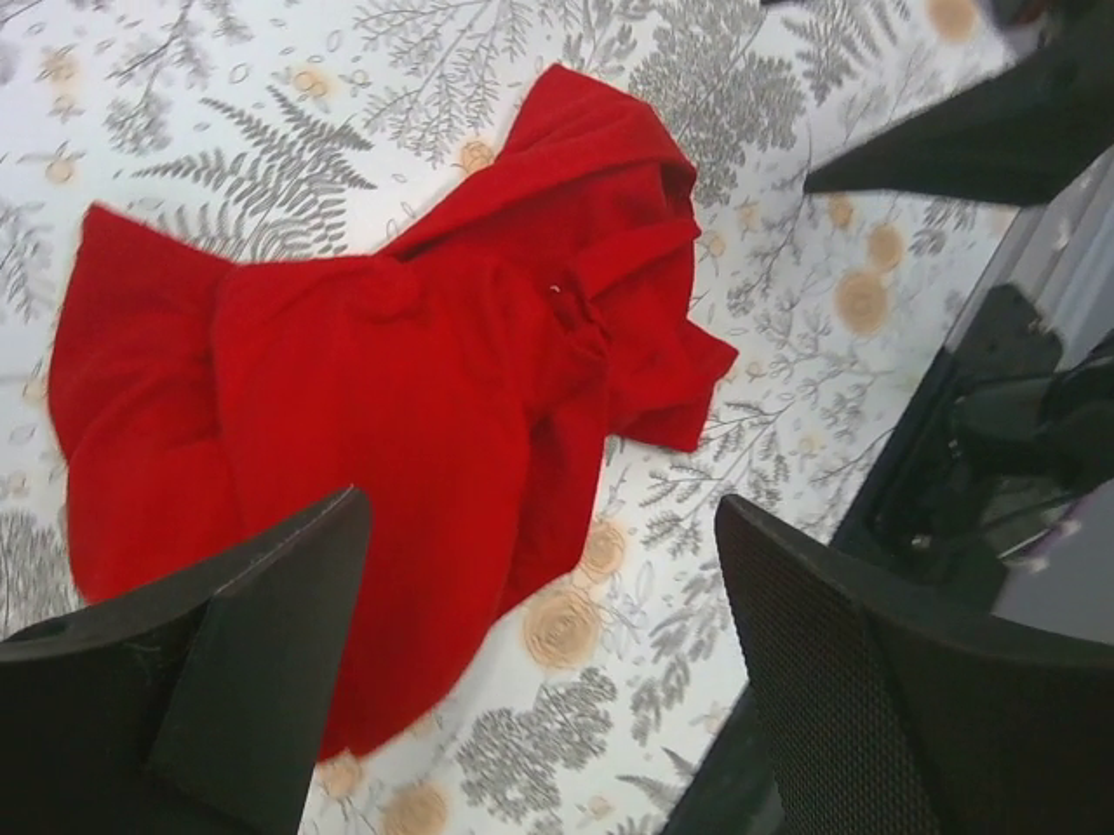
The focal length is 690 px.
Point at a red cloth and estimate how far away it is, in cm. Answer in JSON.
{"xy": [449, 373], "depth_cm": 26.5}
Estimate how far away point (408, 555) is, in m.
0.23
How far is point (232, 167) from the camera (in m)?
0.29
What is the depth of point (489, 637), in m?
0.32
